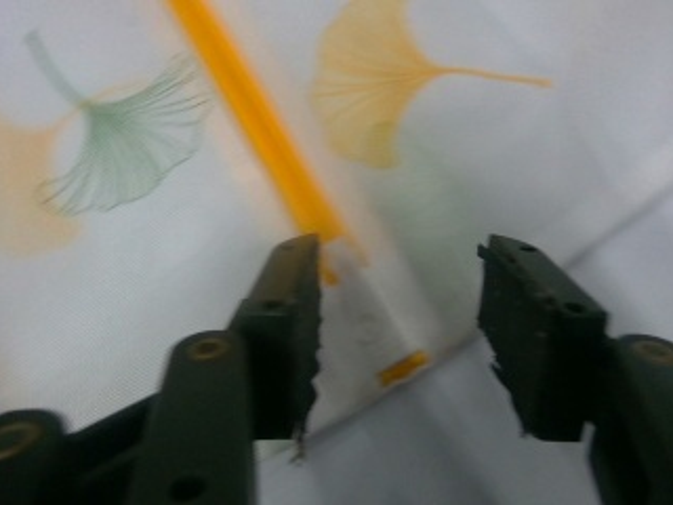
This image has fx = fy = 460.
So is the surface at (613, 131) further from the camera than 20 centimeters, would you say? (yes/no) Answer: No
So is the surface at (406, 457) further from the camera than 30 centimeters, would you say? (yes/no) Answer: No
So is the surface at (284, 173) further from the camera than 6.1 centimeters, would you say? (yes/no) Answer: Yes
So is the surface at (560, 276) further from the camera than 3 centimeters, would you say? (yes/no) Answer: Yes
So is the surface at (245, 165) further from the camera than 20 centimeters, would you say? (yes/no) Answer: No
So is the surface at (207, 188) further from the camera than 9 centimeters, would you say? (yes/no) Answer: Yes
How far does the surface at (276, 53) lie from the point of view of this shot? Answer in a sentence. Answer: It's 13.8 centimeters away.
